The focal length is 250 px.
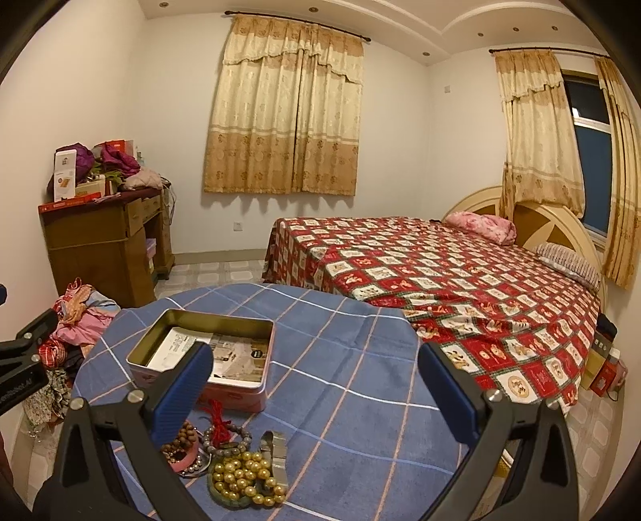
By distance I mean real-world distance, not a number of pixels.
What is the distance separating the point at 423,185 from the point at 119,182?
3.091 metres

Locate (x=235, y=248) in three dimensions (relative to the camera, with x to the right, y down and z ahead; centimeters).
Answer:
(-76.5, -25.0, 234.6)

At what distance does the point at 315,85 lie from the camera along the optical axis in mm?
1867

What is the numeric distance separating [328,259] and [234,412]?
2.104 feet

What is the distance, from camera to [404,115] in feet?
7.691

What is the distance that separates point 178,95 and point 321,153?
152.3cm

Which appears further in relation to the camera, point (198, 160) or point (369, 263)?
point (198, 160)

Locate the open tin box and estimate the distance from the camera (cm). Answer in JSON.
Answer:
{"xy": [240, 359], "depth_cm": 35.4}

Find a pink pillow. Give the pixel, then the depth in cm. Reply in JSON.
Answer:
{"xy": [483, 227], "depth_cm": 159.2}

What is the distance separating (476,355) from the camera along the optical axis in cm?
36.7

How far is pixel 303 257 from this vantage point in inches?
40.12

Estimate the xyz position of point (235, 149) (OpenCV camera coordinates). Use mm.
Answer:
(-687, -1102, 1915)

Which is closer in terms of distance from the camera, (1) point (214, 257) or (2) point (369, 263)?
(2) point (369, 263)

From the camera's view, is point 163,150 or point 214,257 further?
point 214,257

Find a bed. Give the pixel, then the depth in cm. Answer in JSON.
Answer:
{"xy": [441, 281], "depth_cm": 69.3}

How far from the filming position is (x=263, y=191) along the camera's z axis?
2149 millimetres

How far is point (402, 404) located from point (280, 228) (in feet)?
4.053

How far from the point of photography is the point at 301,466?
0.202 metres

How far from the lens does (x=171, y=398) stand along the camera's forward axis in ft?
0.219

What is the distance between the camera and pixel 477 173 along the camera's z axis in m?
1.924

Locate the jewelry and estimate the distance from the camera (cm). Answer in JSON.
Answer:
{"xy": [224, 461], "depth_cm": 17.9}
